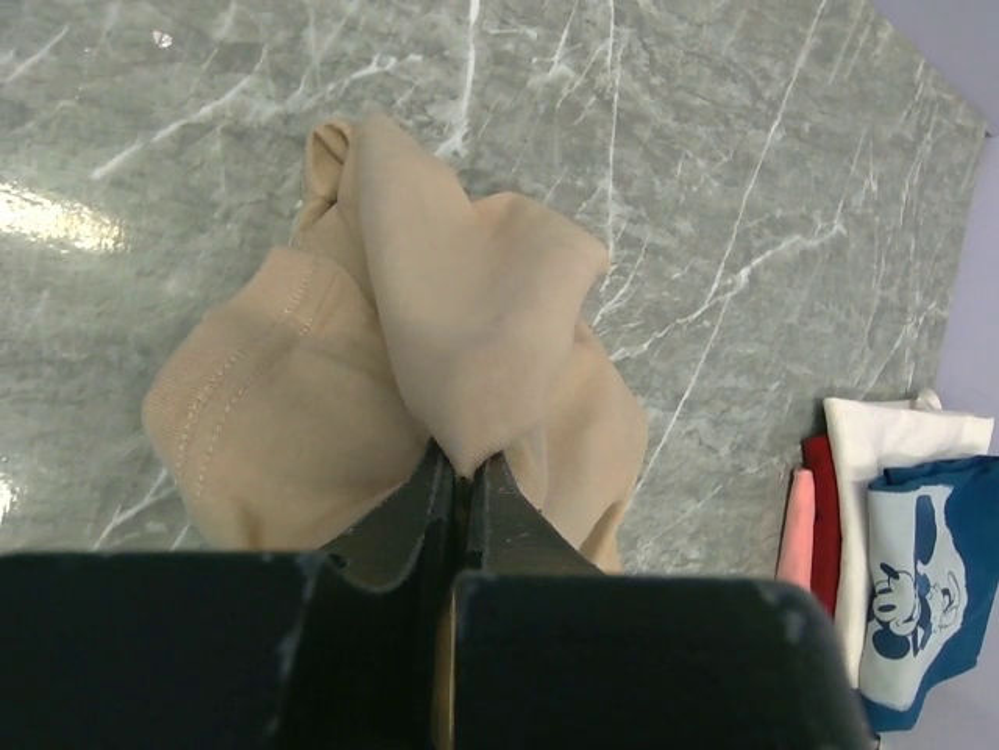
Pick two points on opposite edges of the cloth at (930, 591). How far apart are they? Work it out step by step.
Real size: about 20.2 cm
Edge pixels: (926, 695), (936, 462)
Apparent size = sqrt((936 - 926)^2 + (695 - 462)^2) = 233 px
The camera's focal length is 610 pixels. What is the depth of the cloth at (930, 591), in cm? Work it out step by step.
Depth = focal length * real size / apparent size = 610 * 20.2 / 233 = 52.9 cm
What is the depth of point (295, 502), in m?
0.165
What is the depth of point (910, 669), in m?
0.486
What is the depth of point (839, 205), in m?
0.541
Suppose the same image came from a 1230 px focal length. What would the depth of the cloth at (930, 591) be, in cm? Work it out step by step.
Depth = focal length * real size / apparent size = 1230 * 20.2 / 233 = 106.6 cm
